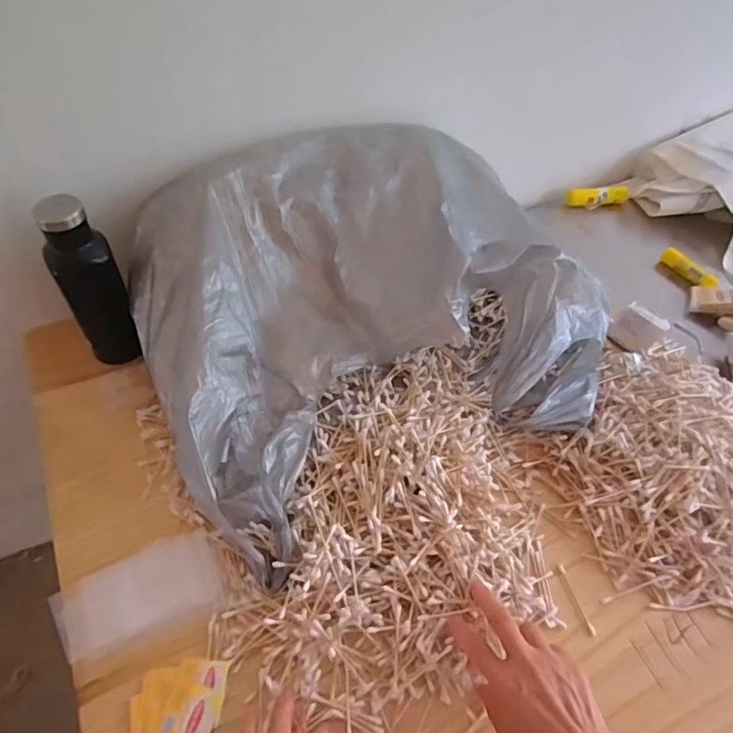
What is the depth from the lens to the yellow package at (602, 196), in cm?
103.4
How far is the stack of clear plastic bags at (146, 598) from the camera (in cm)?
52.6
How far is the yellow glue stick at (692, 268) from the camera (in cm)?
91.5
